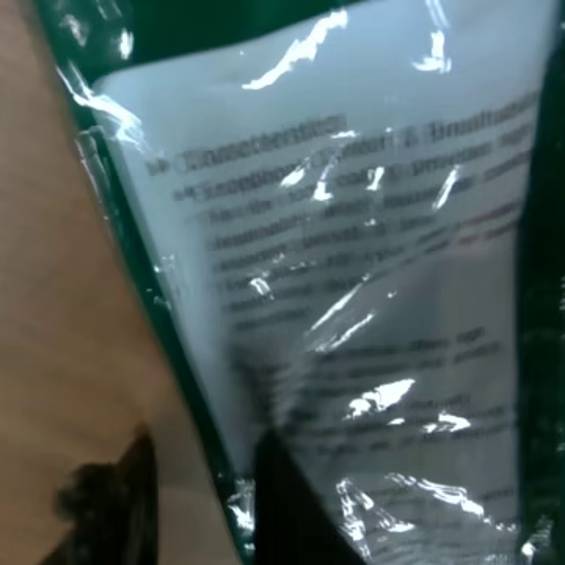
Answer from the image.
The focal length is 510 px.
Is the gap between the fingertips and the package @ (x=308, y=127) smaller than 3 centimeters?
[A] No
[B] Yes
A

